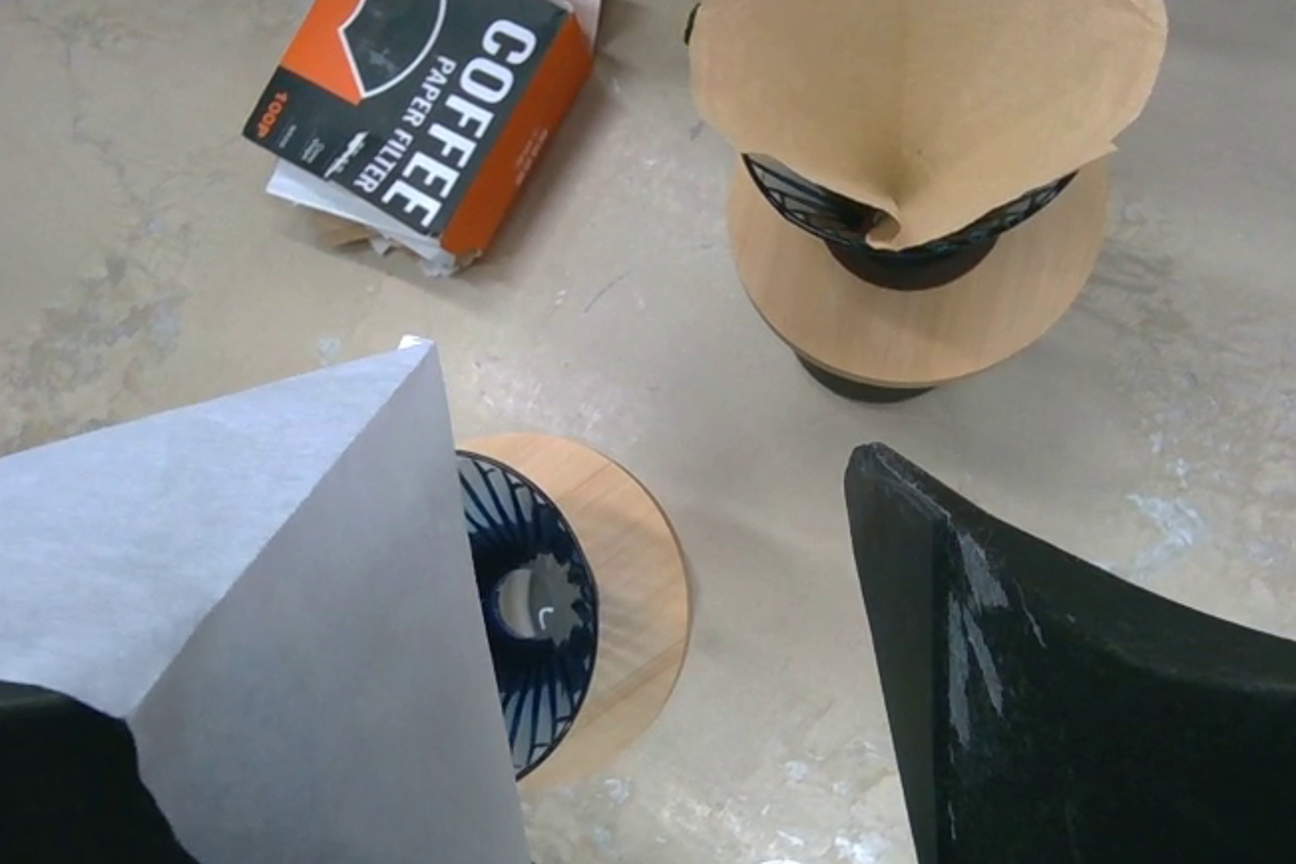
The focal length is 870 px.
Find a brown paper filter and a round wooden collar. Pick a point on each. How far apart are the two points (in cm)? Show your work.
Brown paper filter: pixel (934, 78), depth ≈ 26.0 cm
Round wooden collar: pixel (618, 520), depth ≈ 28.9 cm
Difference across the image ≈ 16.7 cm
Depth difference = 28.9 - 26.0 = 2.9 cm
Distance = √(difference across the image² + depth difference²) = √(16.7² + 2.9²) = 16.9 cm
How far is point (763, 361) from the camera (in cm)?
42.9
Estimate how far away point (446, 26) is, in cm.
42.7
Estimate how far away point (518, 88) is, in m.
0.415
